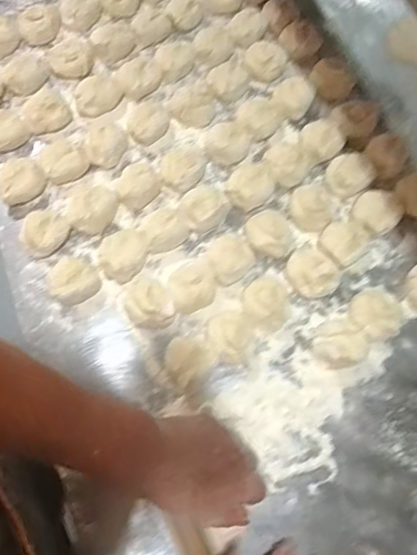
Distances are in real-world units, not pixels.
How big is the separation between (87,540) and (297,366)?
25.8 cm

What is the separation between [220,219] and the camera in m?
0.549

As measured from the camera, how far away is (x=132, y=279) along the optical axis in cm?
52.9

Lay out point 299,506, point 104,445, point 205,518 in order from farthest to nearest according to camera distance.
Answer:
point 299,506
point 205,518
point 104,445

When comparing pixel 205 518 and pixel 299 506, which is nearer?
pixel 205 518

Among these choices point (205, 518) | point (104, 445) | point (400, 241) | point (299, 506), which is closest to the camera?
point (104, 445)

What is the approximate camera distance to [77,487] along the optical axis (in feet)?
1.544

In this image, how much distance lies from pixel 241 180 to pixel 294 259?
10.6 centimetres

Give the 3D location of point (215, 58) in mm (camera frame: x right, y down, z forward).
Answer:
(9, -284, 601)

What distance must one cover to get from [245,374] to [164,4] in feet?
1.631

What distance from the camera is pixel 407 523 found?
0.508m

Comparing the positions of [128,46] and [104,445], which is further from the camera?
[128,46]

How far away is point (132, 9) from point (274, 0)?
0.630 ft

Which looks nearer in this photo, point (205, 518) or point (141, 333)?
point (205, 518)

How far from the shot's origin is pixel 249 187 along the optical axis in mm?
541

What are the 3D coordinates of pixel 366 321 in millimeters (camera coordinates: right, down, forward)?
(160, 42, 522)

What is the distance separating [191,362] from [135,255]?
0.122 meters

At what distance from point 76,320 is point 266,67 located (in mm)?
384

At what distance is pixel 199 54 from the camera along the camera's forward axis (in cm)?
60.0

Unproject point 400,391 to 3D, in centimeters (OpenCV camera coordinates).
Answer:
(19.5, 11.4, 53.7)

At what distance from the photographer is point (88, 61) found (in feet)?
1.879

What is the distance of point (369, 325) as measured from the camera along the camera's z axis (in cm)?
52.1

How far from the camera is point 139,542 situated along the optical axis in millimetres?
470
